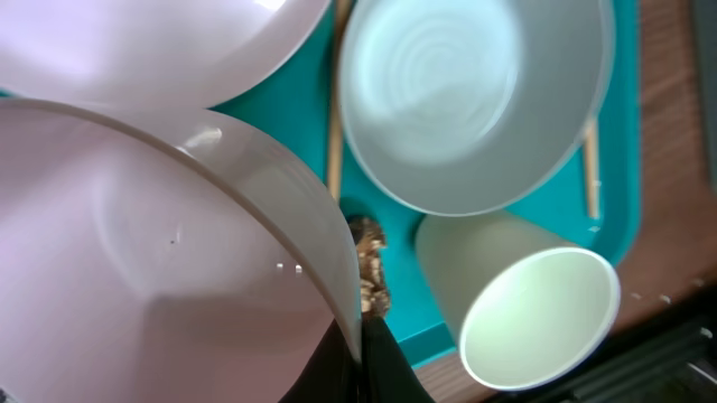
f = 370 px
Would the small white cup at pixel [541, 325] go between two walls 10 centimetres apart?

yes

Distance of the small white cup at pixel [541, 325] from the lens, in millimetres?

about 170 millimetres

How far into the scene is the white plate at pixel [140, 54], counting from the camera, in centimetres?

about 15.5 centimetres

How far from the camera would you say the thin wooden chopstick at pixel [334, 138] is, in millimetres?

about 188 millimetres

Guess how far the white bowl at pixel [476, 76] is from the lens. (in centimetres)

about 18.9 centimetres

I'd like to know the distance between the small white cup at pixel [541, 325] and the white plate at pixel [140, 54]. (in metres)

about 0.217 metres

